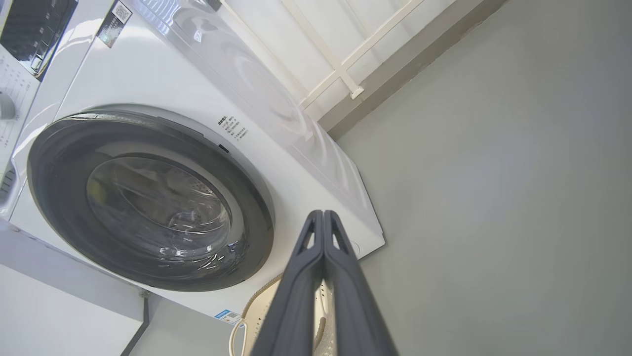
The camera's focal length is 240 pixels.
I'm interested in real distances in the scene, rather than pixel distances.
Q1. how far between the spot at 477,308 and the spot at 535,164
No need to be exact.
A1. 12 in

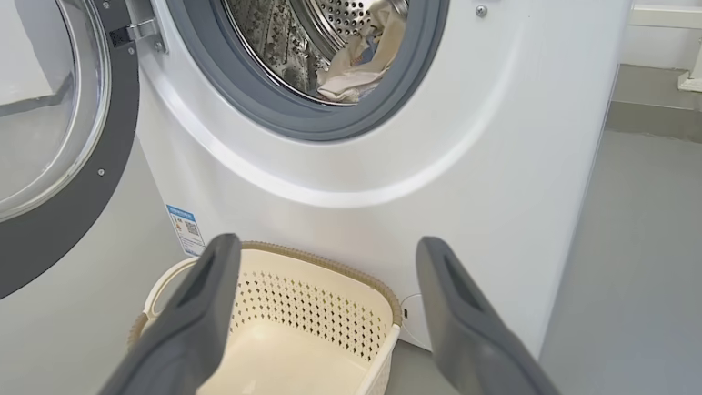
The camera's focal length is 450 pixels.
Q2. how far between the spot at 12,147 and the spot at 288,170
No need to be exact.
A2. 12 in

